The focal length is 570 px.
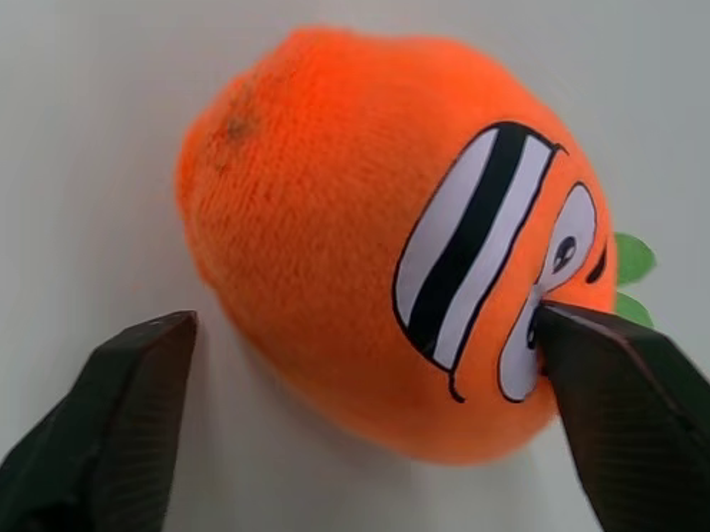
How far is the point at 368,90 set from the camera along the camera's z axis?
0.086 m

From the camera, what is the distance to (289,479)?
109 mm

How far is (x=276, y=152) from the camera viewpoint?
0.266 feet

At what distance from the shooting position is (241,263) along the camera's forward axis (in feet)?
0.275

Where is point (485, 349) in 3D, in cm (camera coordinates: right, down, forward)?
(2.1, 1.4, 9.4)

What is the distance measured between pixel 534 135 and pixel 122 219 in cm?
7.2

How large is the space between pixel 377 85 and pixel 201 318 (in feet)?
0.173

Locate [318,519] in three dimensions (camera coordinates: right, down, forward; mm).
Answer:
(-7, 50, 111)

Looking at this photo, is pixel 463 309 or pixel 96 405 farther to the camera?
pixel 463 309

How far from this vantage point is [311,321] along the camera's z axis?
0.086 meters

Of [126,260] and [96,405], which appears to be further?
[126,260]

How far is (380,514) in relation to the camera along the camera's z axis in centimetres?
11.7

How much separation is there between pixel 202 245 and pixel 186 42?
0.149ft

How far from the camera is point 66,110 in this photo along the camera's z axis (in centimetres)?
9.7

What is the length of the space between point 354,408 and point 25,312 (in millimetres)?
59

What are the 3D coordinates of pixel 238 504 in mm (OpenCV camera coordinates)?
(-22, 45, 104)

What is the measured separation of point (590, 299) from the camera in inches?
4.17

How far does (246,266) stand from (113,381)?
25 mm

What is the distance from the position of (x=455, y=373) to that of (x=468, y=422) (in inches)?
0.41

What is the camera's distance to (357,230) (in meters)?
0.083
